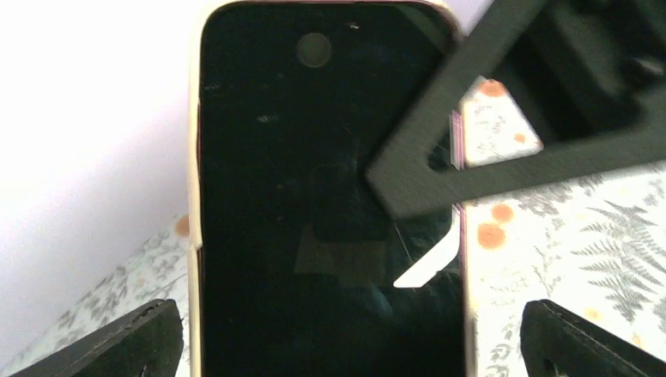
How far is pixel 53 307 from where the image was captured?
471 millimetres

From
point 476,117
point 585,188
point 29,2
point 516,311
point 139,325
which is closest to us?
point 139,325

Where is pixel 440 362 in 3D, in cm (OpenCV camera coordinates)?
(2.9, 4.6, 9.7)

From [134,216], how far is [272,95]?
1.592ft

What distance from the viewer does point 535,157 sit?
81 mm

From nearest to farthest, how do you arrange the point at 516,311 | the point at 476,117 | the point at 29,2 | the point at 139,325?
the point at 139,325
the point at 29,2
the point at 516,311
the point at 476,117

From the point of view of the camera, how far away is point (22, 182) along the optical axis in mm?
384

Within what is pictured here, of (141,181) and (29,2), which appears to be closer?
(29,2)

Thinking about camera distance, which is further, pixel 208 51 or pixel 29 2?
pixel 29 2

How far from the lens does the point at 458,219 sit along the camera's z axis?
9.4 centimetres

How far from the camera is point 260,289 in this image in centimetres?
9.7

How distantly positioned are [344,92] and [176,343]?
0.077m

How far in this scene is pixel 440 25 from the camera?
9.5cm

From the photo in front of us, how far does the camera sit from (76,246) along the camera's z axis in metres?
0.460

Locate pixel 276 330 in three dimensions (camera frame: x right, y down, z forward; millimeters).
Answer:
(-15, 37, 97)

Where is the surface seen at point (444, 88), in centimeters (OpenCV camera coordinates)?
(2.5, -2.3, 8.3)

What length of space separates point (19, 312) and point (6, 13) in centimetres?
32.8

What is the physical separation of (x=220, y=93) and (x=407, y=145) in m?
0.048

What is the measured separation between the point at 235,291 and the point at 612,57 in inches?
4.22

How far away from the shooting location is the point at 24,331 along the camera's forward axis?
455 millimetres

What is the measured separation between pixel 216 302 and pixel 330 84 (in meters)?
0.063

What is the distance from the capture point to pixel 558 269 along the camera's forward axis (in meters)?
0.416

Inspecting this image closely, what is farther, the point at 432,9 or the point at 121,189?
the point at 121,189
